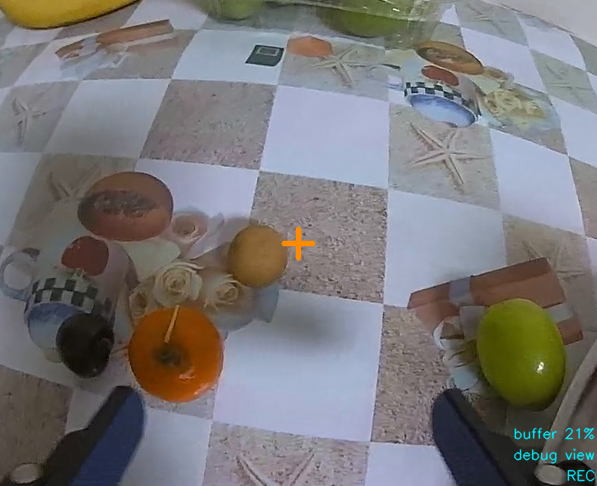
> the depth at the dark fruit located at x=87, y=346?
5.7in
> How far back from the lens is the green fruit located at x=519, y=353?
5.5in
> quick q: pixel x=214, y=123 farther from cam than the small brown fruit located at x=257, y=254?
yes
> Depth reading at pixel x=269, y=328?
6.8in
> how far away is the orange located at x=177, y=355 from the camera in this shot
5.3in
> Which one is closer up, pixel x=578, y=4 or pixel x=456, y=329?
pixel x=456, y=329
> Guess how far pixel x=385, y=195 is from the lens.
8.0in
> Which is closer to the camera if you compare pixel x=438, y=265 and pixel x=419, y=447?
pixel x=419, y=447
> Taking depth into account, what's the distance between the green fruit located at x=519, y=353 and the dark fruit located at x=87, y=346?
6.9in
